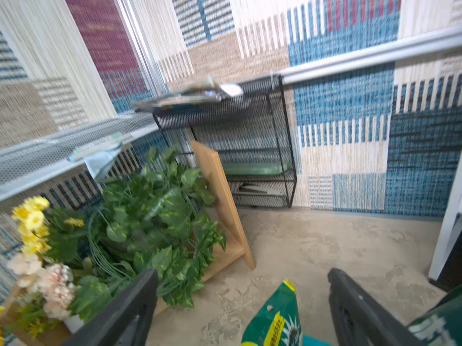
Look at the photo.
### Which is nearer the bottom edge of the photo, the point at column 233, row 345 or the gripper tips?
the point at column 233, row 345

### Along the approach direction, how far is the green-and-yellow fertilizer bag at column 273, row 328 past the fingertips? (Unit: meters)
0.06

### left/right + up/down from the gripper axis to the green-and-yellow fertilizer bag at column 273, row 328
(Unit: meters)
right: 0.03, down: 0.15

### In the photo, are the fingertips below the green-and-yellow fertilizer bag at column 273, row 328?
no

